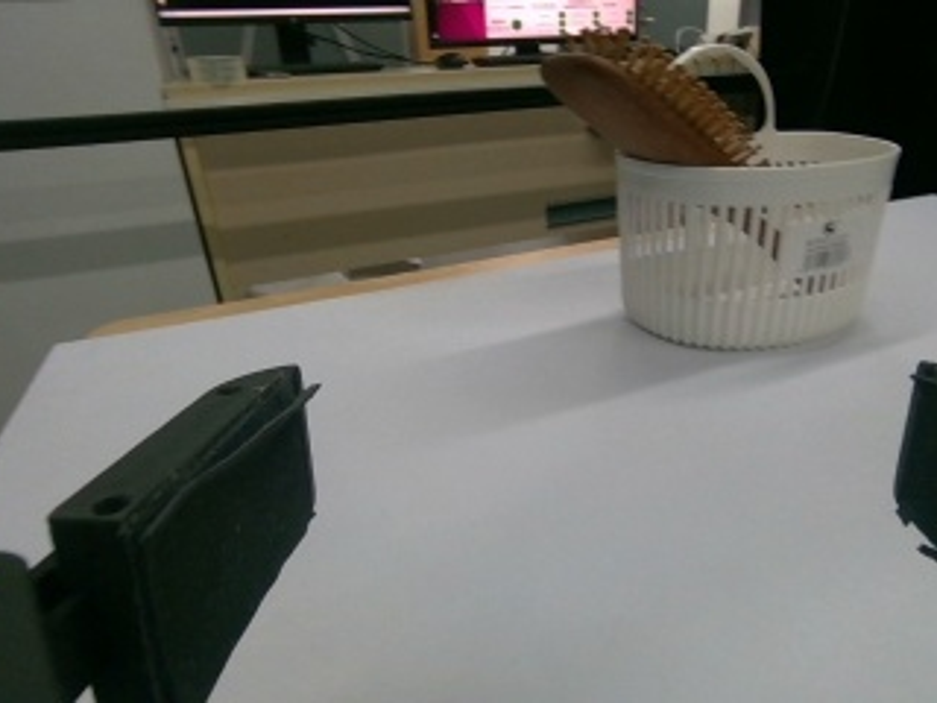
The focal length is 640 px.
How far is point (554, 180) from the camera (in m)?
1.618
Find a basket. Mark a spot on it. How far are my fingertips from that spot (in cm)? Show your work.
Where the fingertips would meet: at (588, 393), depth ≈ 11.4 cm
Basket: at (745, 241), depth ≈ 32.3 cm
Forward = object depth - fingertip depth = 32.3 - 11.4 = 20.9 cm
Right of the fingertips ≈ 9.8 cm
Down from the fingertips ≈ -6.4 cm
Distance = √(forward² + right² + down²) = √(20.9² + 9.8² + (-6.4)²) = 24.0 cm
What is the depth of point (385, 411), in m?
0.310
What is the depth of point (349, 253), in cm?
149.4
